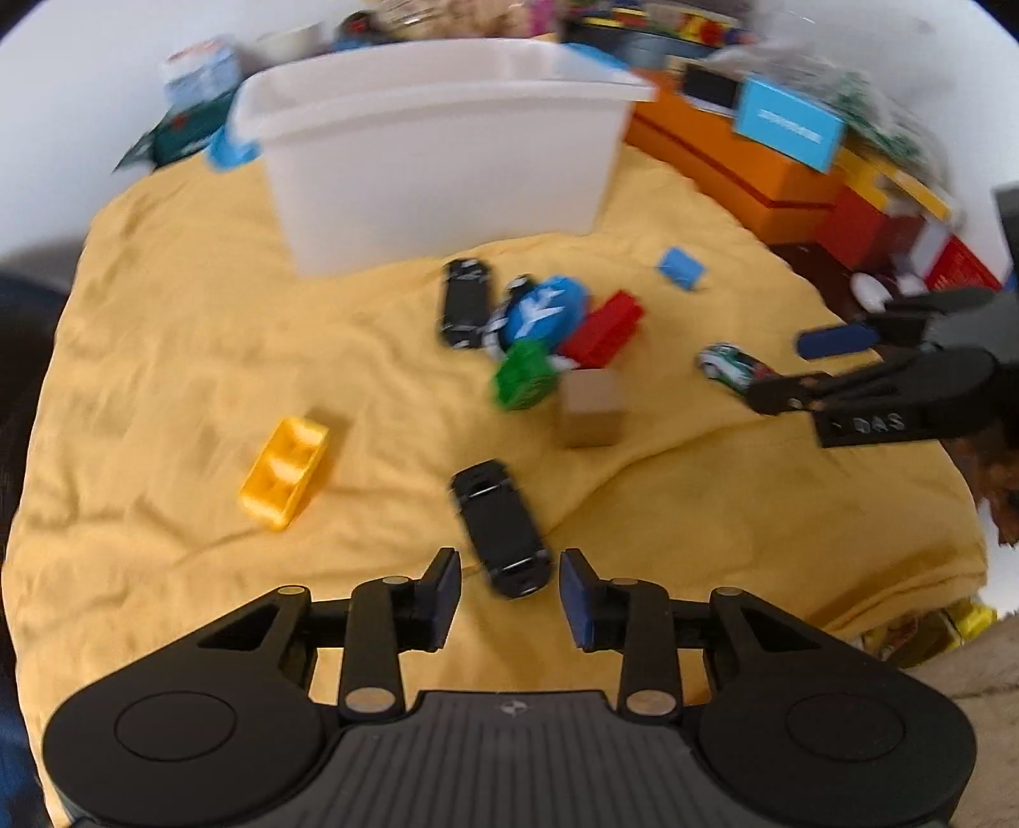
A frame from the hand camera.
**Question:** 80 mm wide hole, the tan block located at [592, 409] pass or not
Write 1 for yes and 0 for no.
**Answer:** 1

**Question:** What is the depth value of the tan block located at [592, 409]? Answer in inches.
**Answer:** 8.8 in.

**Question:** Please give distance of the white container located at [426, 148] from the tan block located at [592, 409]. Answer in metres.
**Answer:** 0.184 m.

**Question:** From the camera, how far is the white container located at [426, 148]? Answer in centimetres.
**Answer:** 23.8 cm.

